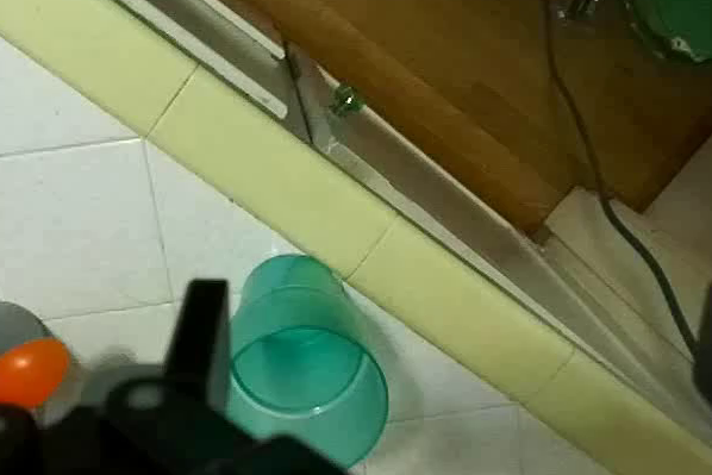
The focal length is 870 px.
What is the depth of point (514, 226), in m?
1.505
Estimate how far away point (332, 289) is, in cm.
50.6
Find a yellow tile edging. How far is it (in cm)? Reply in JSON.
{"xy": [273, 173], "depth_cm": 53.5}
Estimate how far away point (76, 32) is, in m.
0.505
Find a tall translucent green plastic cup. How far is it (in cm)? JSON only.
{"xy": [308, 368], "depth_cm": 51.4}
